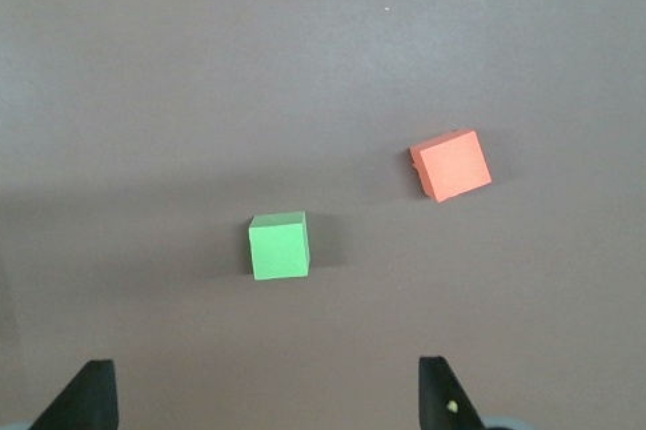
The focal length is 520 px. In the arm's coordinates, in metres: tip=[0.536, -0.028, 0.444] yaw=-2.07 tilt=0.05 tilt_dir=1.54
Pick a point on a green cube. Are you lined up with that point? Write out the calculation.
Green cube: at (277, 234)
Going straight down, the gripper lands at: (306, 175)
Gap right in the image ≈ -0.031 m
Gap up in the image ≈ -0.056 m
Image right, in the arm's axes = (cos(yaw), sin(yaw)) = (cos(-2.07), sin(-2.07)) = (-0.479, -0.878)
Image up, in the arm's axes = (-sin(yaw), cos(yaw)) = (0.878, -0.479)
Move = gap right × image right + gap up × image up = -0.031 × (-0.479, -0.878) + (-0.056) × (0.878, -0.479) = (-0.034, 0.054) m
Target = tip + move = (0.536, -0.028) + (-0.034, 0.054) = (0.502, 0.026) m
Distance to move = √((-0.034)² + 0.054²) = 0.064 m
Lined up (within 0.02 m)? 0.064 ≥ 0.02, so no
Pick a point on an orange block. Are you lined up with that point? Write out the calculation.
Orange block: at (449, 161)
Going straight down, the gripper lands at: (306, 175)
Gap right in the image ≈ 0.151 m
Gap up in the image ≈ 0.022 m
Image right, in the arm's axes = (cos(yaw), sin(yaw)) = (cos(-2.07), sin(-2.07)) = (-0.479, -0.878)
Image up, in the arm's axes = (-sin(yaw), cos(yaw)) = (0.878, -0.479)
Move = gap right × image right + gap up × image up = 0.151 × (-0.479, -0.878) + 0.022 × (0.878, -0.479) = (-0.053, -0.143) m
Target = tip + move = (0.536, -0.028) + (-0.053, -0.143) = (0.483, -0.171) m
Distance to move = √((-0.053)² + (-0.143)²) = 0.153 m
Lined up (within 0.02 m)? 0.153 ≥ 0.02, so no
